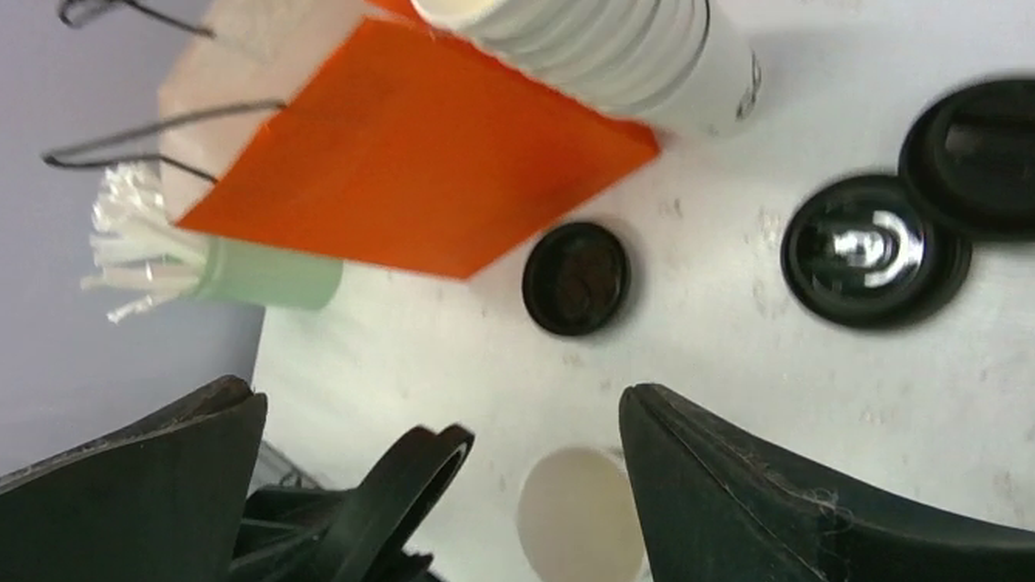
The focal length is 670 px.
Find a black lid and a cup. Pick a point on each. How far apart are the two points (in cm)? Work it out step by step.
Black lid: pixel (1004, 164), depth ≈ 31.1 cm
Cup: pixel (577, 516), depth ≈ 40.8 cm
Difference across the image ≈ 26.7 cm
Depth difference = 40.8 - 31.1 = 9.7 cm
Distance = √(difference across the image² + depth difference²) = √(26.7² + 9.7²) = 28.4 cm
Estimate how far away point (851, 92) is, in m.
0.40
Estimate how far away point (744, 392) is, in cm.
42.4
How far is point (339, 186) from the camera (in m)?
0.42
